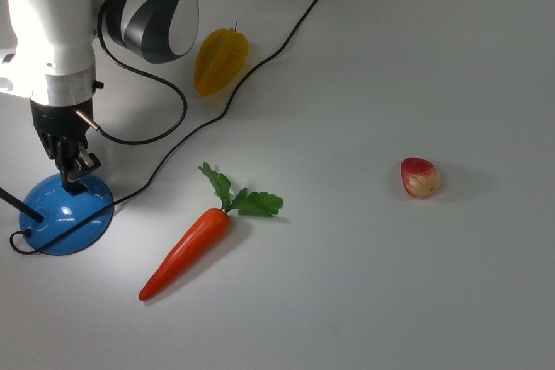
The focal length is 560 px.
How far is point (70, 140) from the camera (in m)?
0.76
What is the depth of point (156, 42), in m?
0.69
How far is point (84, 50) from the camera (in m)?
0.68
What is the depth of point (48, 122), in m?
0.73
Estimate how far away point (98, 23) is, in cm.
70.0
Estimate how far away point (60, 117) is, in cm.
72.4
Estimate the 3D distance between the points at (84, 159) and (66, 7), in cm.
22.5
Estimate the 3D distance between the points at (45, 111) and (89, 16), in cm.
14.3
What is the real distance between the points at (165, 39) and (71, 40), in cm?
10.4
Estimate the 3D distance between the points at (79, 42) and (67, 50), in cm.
1.7
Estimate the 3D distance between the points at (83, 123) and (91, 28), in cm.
13.8
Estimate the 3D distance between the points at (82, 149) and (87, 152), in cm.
0.8
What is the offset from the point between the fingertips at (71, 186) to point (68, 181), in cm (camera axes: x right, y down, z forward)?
0.6, -0.7, -2.0
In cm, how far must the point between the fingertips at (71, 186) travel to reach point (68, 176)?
3.3
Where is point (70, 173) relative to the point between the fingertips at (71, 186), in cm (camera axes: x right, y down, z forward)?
2.4, -1.8, -4.9
